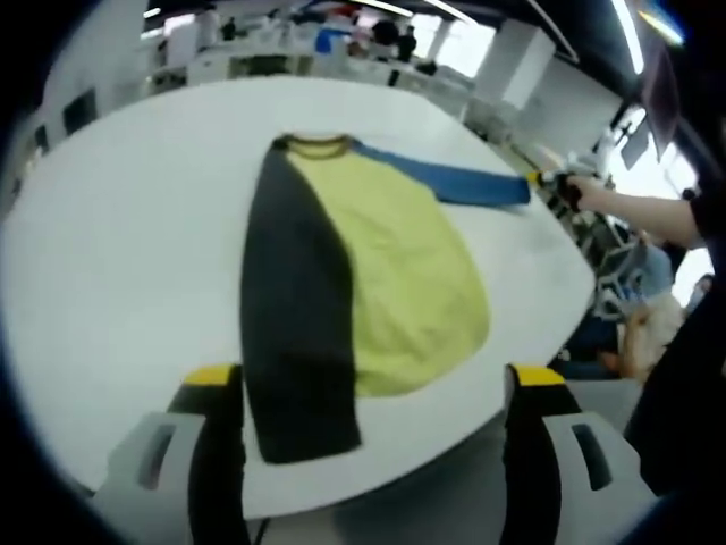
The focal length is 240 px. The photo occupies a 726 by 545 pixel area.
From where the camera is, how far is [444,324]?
0.254 m

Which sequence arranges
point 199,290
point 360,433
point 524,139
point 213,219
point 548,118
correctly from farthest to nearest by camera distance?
point 524,139
point 548,118
point 213,219
point 199,290
point 360,433

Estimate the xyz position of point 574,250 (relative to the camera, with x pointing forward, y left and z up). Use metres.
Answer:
(0.521, -0.594, 0.046)

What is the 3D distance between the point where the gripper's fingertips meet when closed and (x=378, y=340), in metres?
0.104

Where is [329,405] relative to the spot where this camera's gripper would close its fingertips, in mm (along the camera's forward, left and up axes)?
(54, 33, -68)

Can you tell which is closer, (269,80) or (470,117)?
(269,80)

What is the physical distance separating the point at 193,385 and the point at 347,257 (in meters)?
0.204

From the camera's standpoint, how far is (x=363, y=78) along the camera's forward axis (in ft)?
5.978

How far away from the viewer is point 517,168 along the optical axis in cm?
303.9

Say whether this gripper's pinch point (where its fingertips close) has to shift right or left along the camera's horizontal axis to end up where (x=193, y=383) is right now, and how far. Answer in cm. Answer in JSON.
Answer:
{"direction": "left", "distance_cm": 6.5}

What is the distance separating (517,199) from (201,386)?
638 millimetres

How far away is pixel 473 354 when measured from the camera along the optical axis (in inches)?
9.92

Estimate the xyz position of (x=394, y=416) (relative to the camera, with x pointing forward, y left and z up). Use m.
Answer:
(0.193, -0.021, -0.139)

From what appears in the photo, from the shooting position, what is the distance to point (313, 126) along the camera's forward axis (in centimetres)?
46.6

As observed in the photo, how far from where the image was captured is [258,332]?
18.8cm

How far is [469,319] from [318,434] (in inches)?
8.04

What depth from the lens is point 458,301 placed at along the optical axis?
272 millimetres

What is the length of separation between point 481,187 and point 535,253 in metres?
0.192

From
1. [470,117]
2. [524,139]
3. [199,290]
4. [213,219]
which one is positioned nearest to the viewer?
[199,290]

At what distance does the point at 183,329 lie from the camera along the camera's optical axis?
17.7cm

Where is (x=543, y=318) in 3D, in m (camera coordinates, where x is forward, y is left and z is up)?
(0.321, -0.287, -0.087)

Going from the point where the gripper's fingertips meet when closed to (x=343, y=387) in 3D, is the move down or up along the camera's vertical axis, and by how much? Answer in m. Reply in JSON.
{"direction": "down", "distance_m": 0.054}

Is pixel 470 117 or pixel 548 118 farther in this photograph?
pixel 548 118

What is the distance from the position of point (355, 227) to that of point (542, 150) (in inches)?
92.08

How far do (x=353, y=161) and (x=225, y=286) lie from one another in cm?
30.1

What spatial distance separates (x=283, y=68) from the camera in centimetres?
211.3
